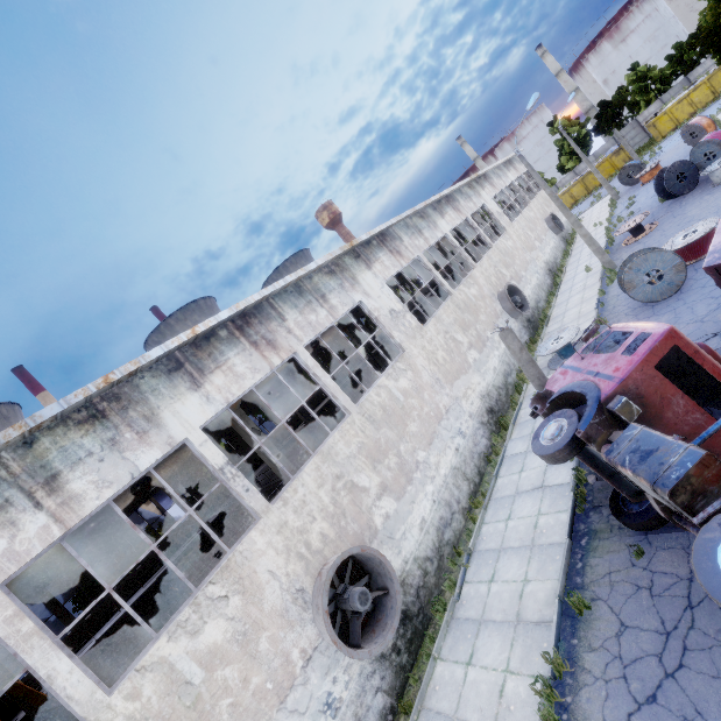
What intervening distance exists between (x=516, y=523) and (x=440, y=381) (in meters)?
5.86

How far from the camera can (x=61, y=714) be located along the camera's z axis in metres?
15.1

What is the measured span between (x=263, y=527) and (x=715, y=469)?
27.5ft

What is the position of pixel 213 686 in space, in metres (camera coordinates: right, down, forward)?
(-2.78, 6.17, 7.14)

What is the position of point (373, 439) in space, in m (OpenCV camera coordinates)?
(0.41, 2.50, 11.84)

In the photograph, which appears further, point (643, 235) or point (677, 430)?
point (643, 235)

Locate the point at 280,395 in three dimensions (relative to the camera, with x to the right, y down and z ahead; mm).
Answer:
(-6184, 2673, 28704)

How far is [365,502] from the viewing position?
35.1 ft

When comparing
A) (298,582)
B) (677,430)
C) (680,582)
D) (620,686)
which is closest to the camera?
(620,686)

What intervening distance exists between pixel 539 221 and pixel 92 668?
140 feet

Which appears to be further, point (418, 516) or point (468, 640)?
point (418, 516)

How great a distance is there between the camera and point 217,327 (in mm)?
10450

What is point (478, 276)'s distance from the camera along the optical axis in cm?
2119

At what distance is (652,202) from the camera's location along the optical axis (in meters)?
26.7

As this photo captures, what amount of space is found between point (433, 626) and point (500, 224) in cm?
2570

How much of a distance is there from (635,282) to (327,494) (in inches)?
571

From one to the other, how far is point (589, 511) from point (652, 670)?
365 centimetres

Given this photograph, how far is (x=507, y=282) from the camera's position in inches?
847

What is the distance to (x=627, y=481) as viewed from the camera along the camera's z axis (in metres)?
7.94

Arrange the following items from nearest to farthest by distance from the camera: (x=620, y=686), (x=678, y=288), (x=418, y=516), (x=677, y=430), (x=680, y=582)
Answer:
(x=620, y=686) → (x=680, y=582) → (x=677, y=430) → (x=418, y=516) → (x=678, y=288)

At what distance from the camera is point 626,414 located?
23.8 feet

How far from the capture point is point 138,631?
804 inches

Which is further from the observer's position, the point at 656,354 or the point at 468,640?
the point at 468,640
